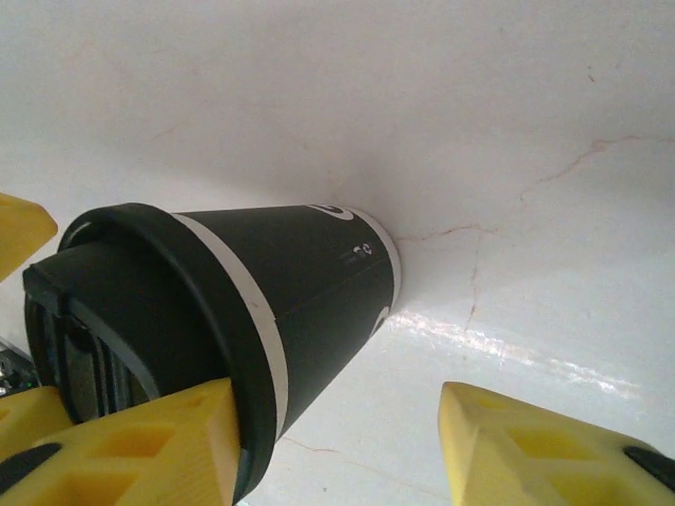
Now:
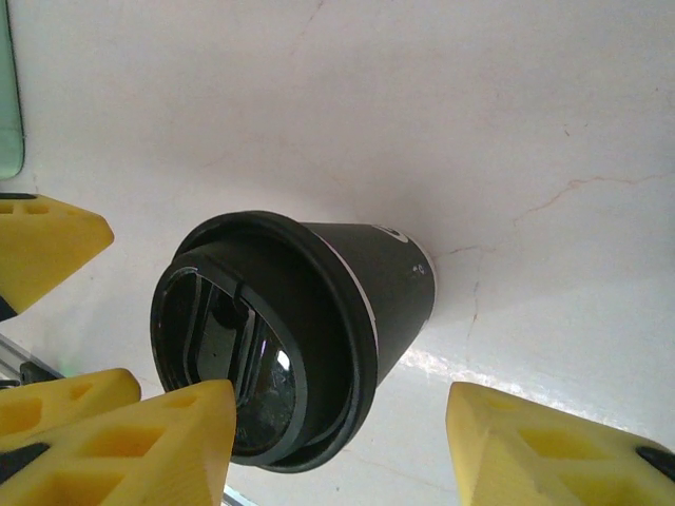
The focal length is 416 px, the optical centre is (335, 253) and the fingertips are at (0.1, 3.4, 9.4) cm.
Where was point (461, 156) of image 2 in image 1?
[455, 114]
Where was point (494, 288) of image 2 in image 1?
[496, 274]
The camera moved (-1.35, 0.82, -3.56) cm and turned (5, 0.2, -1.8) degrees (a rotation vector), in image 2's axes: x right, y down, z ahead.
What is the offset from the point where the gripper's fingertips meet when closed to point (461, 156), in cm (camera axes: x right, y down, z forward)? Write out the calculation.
In image 1: (455, 114)
Lens distortion: small
Without the rotation = (455, 114) rotated by (-5, -0.2, 1.8) degrees = (454, 157)
Parallax in x = 454 − 461 = -7 px, too small to triangulate
Depth by eye ≈ 19.9 cm
Right of the camera = (x − centre x) × depth / focal length = (461 − 335) × 19.9 / 416 = 6.0 cm
Down from the camera = (y − centre y) × depth / focal length = (156 − 253) × 19.9 / 416 = -4.6 cm
From the fingertips = (right, down, depth) − fingertips = (6.0, -4.6, 19.9) − (0.1, 3.4, 9.4) = (5.9, -8.0, 10.5) cm
Between the fingers? no
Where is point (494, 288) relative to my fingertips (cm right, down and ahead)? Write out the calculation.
In image 1: (496, 274)
Lens distortion: small
Without the rotation = (496, 274) rotated by (-5, -0.2, 1.8) degrees = (494, 316)
Parallax in y = 316 − 288 = 28 px
Pixels from centre = 316 − 253 = 63 px
Depth = (focal length × move down − pixels from centre × move ahead) / parallax = (416 × 0.82 − 63 × (-3.56)) / 28 = (341.12 − (-224.28)) / 28 = 565.4 / 28 = 20.2 cm
Right of the camera = (x − centre x) × depth / focal length = (494 − 335) × 20.2 / 416 = 7.7 cm
Down from the camera = (y − centre y) × depth / focal length = (288 − 253) × 20.2 / 416 = 1.7 cm
From the fingertips = (right, down, depth) − fingertips = (7.7, 1.7, 20.2) − (0.1, 3.4, 9.4) = (7.6, -1.7, 10.8) cm
Between the fingers? no
